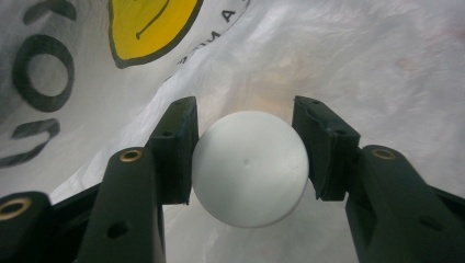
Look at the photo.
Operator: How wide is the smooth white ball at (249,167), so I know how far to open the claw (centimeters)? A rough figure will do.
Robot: The smooth white ball at (249,167): about 5 cm.
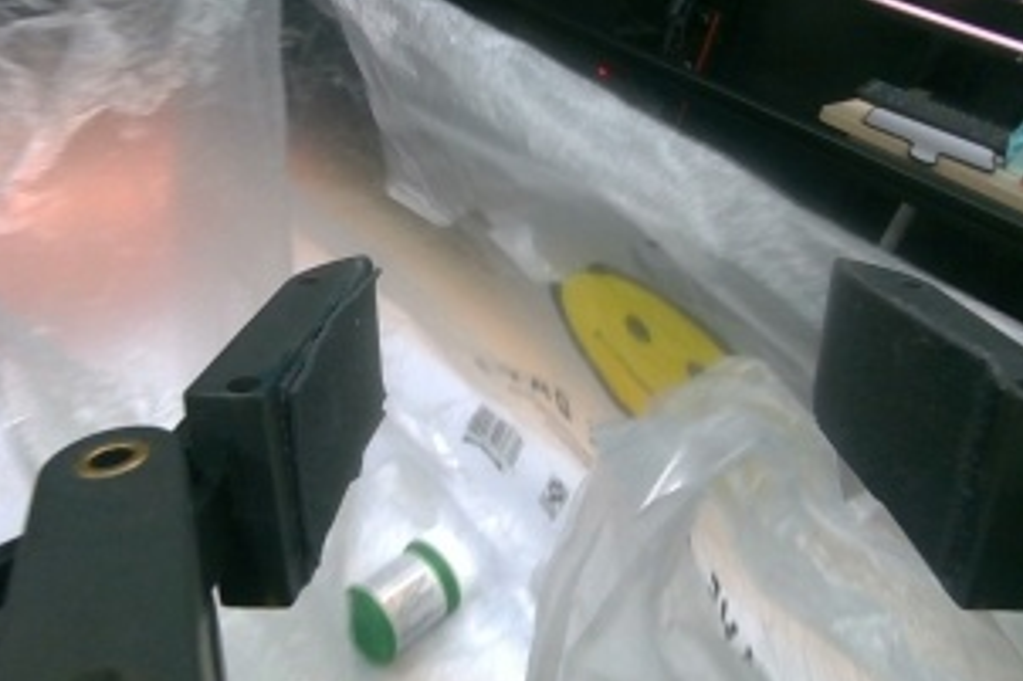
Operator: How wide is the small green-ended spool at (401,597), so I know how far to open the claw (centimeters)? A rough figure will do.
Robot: The small green-ended spool at (401,597): about 4 cm.
